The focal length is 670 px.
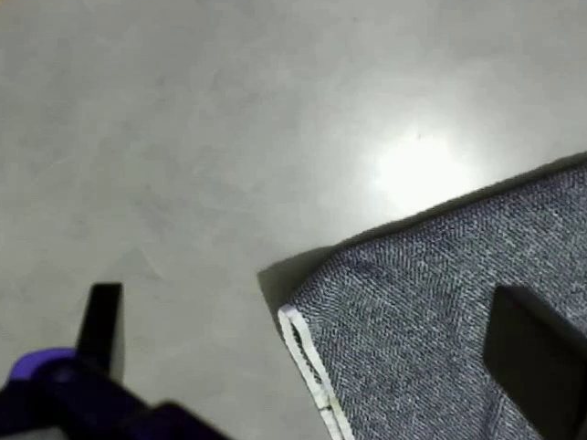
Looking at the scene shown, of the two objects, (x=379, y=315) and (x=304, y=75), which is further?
(x=379, y=315)

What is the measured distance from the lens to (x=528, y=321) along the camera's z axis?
15.2 centimetres

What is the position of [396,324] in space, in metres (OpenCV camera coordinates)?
(0.074, 0.077, 0.507)

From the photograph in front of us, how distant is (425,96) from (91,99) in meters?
0.219

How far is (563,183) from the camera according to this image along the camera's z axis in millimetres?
477

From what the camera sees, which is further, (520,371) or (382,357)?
(382,357)

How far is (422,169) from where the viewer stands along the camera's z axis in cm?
47.7

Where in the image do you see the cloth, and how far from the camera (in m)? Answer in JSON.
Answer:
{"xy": [423, 320], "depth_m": 0.509}

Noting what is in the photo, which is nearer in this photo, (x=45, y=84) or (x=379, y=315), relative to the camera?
(x=45, y=84)

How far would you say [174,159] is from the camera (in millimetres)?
453

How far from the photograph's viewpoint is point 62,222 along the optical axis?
46.2 cm

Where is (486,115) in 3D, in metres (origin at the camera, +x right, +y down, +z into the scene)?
(0.124, -0.069, 0.467)

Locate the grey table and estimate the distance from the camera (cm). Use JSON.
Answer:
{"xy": [149, 129], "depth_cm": 44.2}

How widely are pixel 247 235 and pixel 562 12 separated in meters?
0.243

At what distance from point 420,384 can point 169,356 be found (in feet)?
0.632

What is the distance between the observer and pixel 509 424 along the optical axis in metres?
0.543

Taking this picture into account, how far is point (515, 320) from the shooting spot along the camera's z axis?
0.515 feet

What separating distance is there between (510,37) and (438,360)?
0.232m

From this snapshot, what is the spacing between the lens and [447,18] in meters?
0.439
